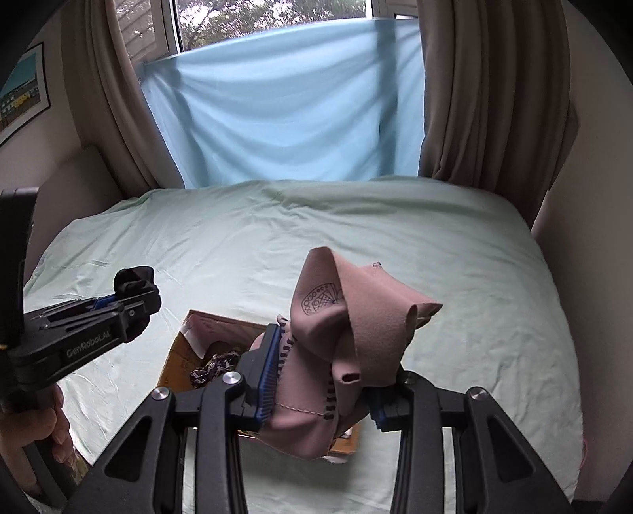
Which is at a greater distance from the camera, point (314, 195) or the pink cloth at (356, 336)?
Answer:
Point (314, 195)
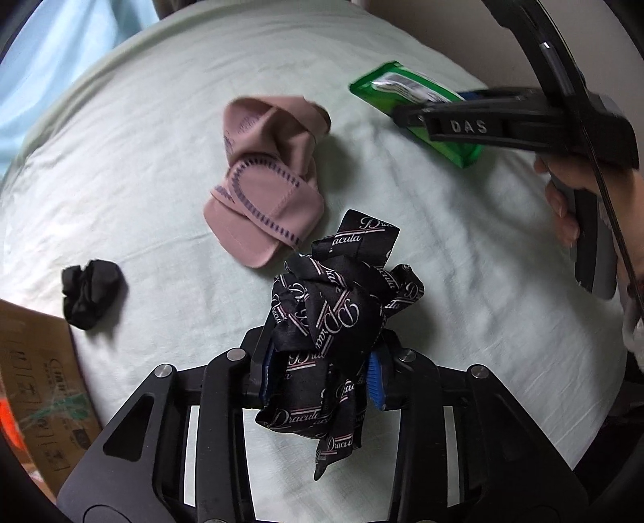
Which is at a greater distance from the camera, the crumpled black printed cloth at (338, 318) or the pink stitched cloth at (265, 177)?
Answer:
The pink stitched cloth
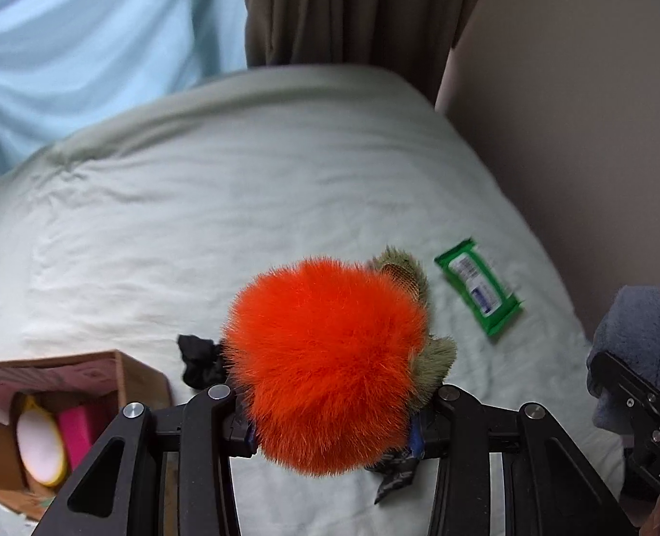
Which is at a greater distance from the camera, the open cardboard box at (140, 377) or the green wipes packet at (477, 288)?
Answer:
The green wipes packet
